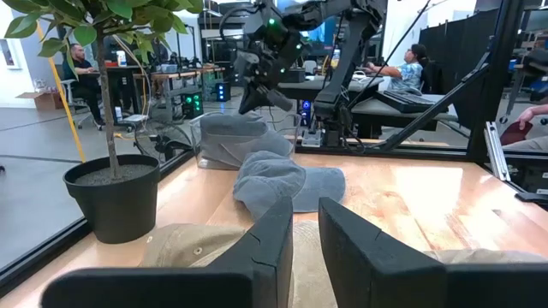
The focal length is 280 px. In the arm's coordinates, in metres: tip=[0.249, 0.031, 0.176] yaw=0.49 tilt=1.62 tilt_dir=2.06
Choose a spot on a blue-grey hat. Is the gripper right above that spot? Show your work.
Blue-grey hat: at (274, 179)
Where the gripper would land: below the image
Error right in the image ≈ -0.014 m
Error up in the image ≈ 0.339 m
Image right, in the arm's axes = (cos(yaw), sin(yaw)) = (cos(0.49), sin(0.49)) = (0.882, 0.471)
Image up, in the arm's axes = (-sin(yaw), cos(yaw)) = (-0.471, 0.882)
Move = error right × image right + error up × image up = -0.014 × (0.882, 0.471) + 0.339 × (-0.471, 0.882) = (-0.172, 0.292) m
Goal = tip + move = (0.249, 0.031) + (-0.172, 0.292) = (0.077, 0.323) m
Length of the move = √((-0.172)² + 0.292²) = 0.339 m
Lined up (within 0.02 m)? 0.339 ≥ 0.02, so no
